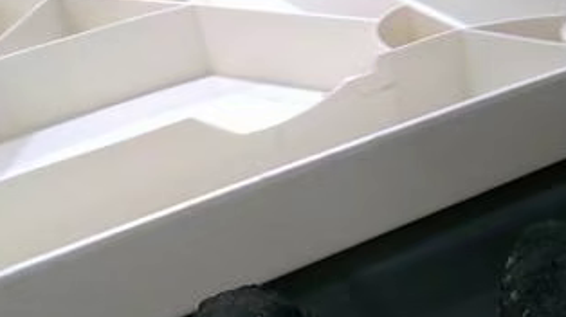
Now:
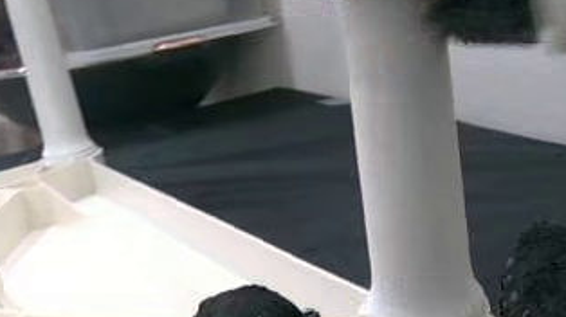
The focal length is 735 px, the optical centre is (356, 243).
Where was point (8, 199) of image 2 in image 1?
out of view
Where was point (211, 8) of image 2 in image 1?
out of view
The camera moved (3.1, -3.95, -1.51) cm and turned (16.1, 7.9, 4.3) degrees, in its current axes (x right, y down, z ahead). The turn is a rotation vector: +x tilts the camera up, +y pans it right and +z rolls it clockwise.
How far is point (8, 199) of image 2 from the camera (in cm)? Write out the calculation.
Same point in image 1: out of view, so can't triangulate
Depth by eye ≈ 54.1 cm
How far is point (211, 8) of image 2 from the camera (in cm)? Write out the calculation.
Same point in image 1: out of view, so can't triangulate
Depth by eye ≈ 88.9 cm
